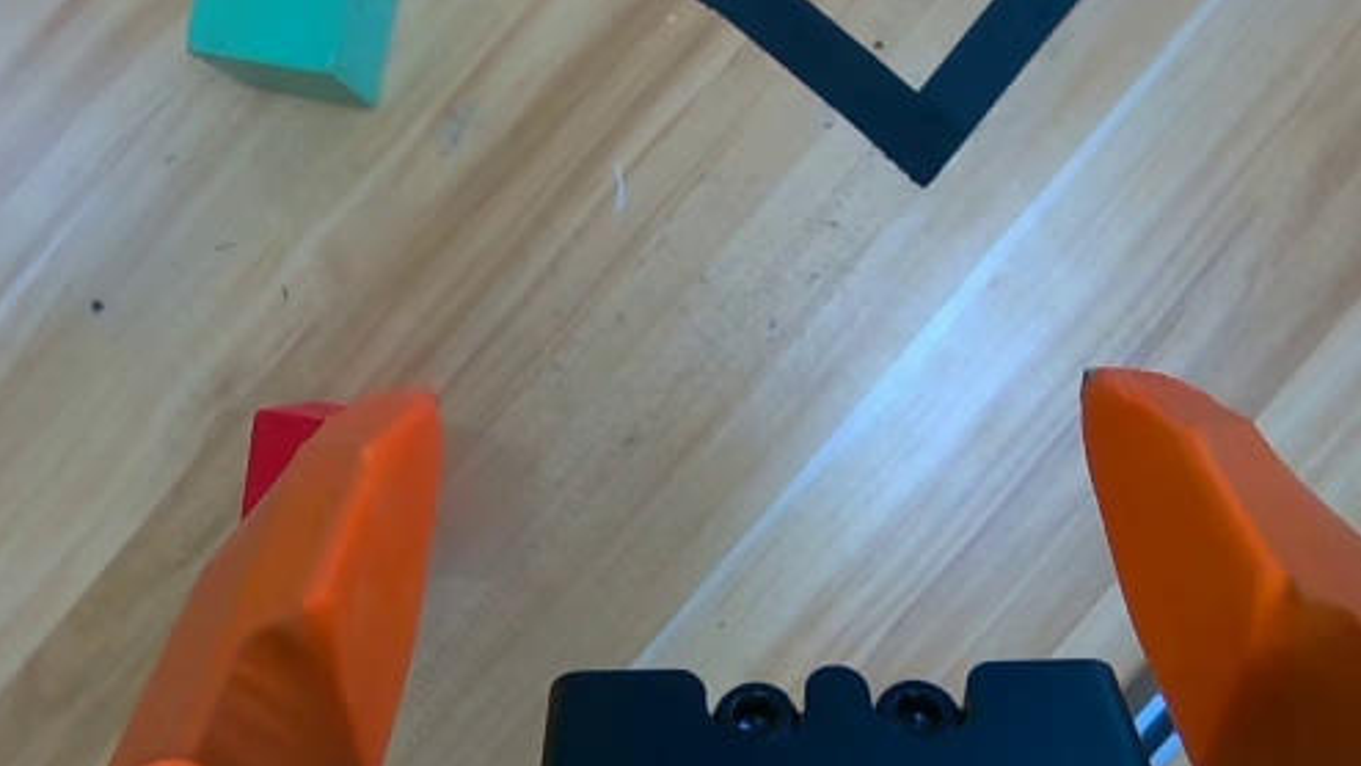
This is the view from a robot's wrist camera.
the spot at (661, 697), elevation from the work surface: 0.244 meters
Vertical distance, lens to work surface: 0.324 meters
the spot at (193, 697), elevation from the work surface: 0.241 meters
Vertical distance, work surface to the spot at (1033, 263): 0.000 meters
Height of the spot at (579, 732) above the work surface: 0.247 meters
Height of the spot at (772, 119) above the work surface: 0.000 meters
